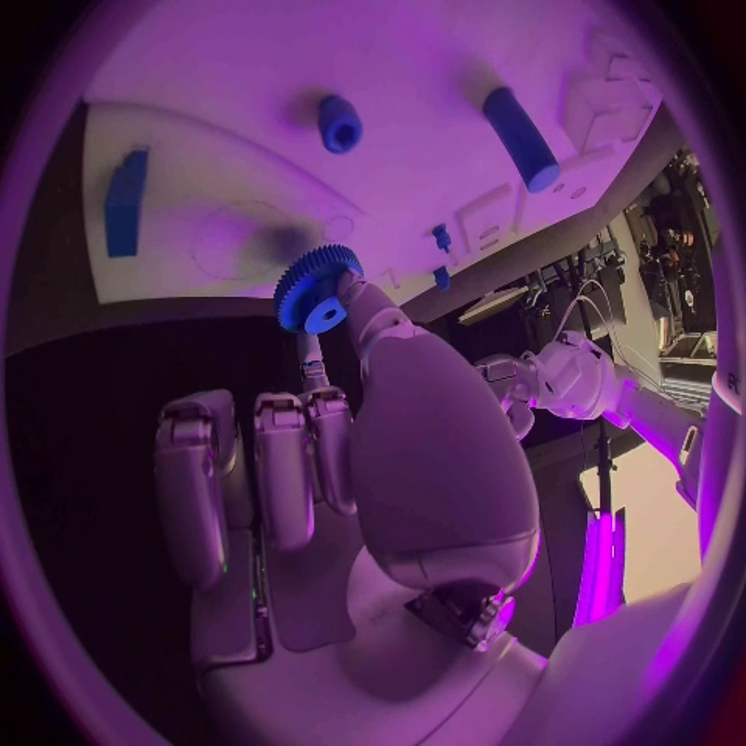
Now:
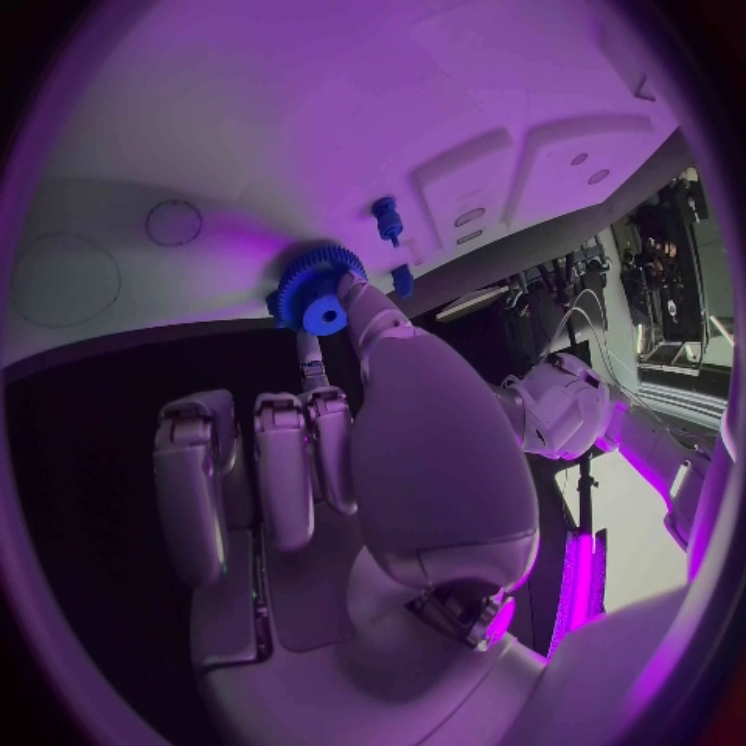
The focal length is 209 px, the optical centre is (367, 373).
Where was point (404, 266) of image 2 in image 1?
[443, 267]
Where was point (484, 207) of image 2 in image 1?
[498, 225]
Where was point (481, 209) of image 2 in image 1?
[496, 226]
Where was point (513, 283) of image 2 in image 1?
[532, 283]
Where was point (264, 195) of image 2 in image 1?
[384, 220]
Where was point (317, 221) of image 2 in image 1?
[402, 237]
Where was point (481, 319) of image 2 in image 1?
[502, 321]
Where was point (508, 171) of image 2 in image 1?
[512, 203]
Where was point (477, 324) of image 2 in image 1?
[500, 325]
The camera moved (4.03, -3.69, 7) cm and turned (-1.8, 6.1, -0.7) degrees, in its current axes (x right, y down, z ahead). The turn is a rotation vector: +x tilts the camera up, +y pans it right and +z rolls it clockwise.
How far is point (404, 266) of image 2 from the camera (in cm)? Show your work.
Match in image 1: (443, 267)
Lens distortion: too large to triangulate
Depth by eye ≈ 19.7 cm
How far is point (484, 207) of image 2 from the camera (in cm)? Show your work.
Match in image 1: (498, 225)
Lens distortion: too large to triangulate
Depth by eye ≈ 11.3 cm
